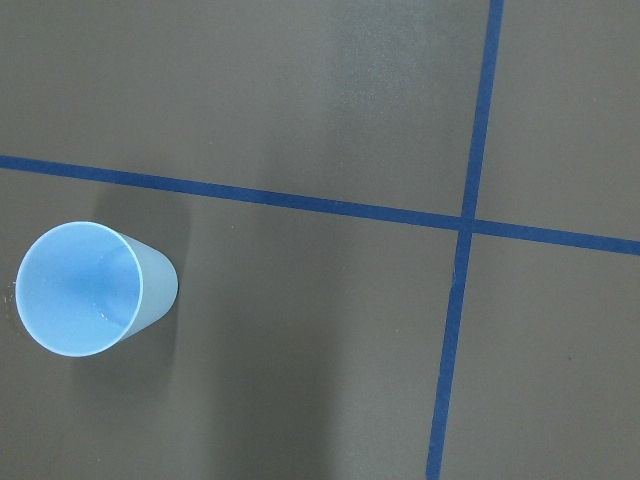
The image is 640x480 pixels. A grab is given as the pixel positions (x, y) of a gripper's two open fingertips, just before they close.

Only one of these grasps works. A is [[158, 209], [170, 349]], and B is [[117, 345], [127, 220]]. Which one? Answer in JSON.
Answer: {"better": "B", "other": "slips"}

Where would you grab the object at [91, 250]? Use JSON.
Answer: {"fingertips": [[125, 221], [136, 345]]}

